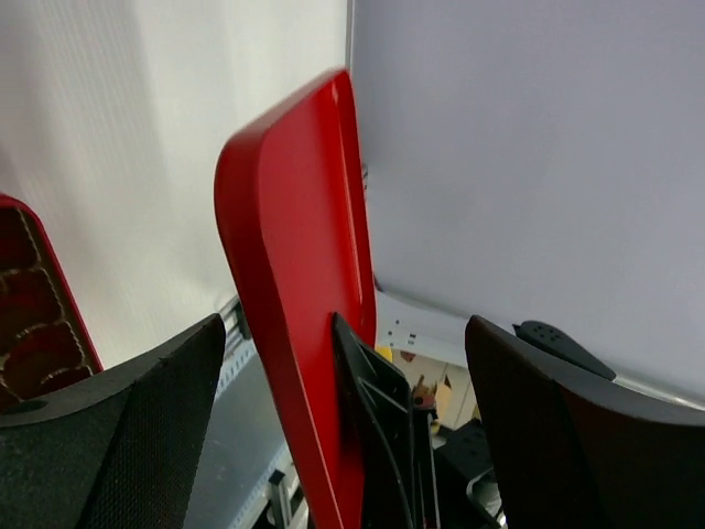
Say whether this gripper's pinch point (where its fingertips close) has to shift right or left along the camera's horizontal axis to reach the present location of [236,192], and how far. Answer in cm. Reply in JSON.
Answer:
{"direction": "left", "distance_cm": 2.6}

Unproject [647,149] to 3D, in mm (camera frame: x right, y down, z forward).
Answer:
(412, -165, 601)

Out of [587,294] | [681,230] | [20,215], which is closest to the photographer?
[20,215]

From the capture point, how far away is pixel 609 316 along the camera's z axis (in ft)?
2.521

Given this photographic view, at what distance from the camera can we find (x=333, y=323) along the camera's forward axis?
0.762 feet

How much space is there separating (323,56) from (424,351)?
15.95 inches

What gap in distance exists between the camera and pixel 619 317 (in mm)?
762

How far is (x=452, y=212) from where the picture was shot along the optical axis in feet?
2.575

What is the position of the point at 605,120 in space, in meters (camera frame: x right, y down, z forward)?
(0.356, -0.207, 0.605)

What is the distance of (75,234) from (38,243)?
80 millimetres

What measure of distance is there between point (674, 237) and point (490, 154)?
11.90 inches

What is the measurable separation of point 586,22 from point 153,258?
0.598 meters

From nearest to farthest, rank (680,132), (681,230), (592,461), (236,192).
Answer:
(592,461) → (236,192) → (680,132) → (681,230)

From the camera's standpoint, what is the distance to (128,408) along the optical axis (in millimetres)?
78

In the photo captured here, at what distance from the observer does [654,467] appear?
56 millimetres

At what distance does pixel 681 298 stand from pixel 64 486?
86.0 cm

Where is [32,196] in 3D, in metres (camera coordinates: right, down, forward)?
(-0.210, -0.046, 0.280)

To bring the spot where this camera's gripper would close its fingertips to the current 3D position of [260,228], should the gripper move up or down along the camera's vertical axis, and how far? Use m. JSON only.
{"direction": "up", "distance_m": 0.028}

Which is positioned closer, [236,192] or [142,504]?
[142,504]

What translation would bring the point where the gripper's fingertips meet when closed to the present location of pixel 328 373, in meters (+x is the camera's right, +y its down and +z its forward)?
(-0.009, 0.033, 0.058)

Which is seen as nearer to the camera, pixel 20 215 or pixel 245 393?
pixel 20 215

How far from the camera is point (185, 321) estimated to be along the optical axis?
1.544 feet

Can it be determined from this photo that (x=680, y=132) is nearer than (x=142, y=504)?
No

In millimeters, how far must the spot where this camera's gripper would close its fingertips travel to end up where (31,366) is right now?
244

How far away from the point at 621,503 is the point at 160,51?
38.6 centimetres

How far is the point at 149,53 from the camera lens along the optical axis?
0.324 meters

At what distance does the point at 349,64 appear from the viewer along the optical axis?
0.638 meters
